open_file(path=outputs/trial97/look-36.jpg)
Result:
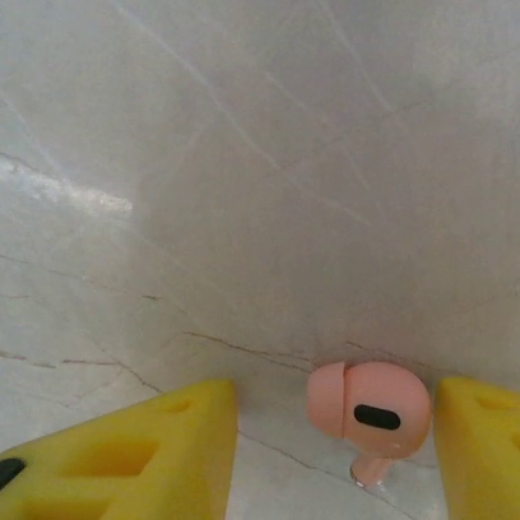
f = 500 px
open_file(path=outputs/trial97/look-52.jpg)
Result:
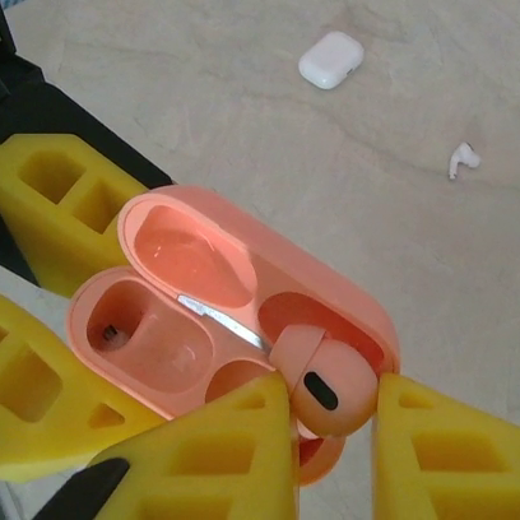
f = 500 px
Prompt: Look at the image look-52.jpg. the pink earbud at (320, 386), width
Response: 0.014 m

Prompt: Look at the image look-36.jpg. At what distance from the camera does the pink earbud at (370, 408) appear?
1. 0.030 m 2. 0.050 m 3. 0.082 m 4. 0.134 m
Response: 3

